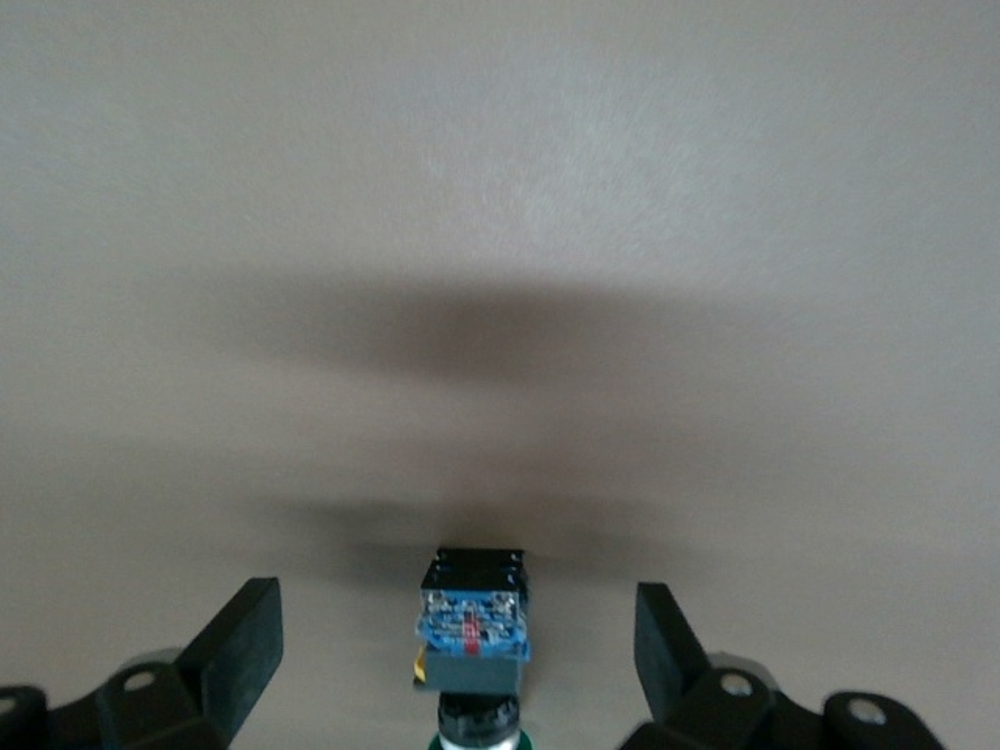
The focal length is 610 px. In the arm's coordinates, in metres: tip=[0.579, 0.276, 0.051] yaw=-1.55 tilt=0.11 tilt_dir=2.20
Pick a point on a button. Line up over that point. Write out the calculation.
Button: at (472, 633)
Where the gripper would land: (486, 513)
Error right in the picture ≈ -0.002 m
Error up in the picture ≈ -0.029 m
Picture right, in the arm's axes = (cos(yaw), sin(yaw)) = (cos(-1.55), sin(-1.55)) = (0.021, -1.000)
Picture up, in the arm's axes = (-sin(yaw), cos(yaw)) = (1.000, 0.021)
Move = error right × picture right + error up × picture up = -0.002 × (0.021, -1.000) + (-0.029) × (1.000, 0.021) = (-0.029, 0.001) m
Target = tip + move = (0.579, 0.276) + (-0.029, 0.001) = (0.550, 0.277) m
Distance to move = √((-0.029)² + 0.001²) = 0.029 m
Lined up before the move (within 0.02 m)? 0.029 ≥ 0.02, so no
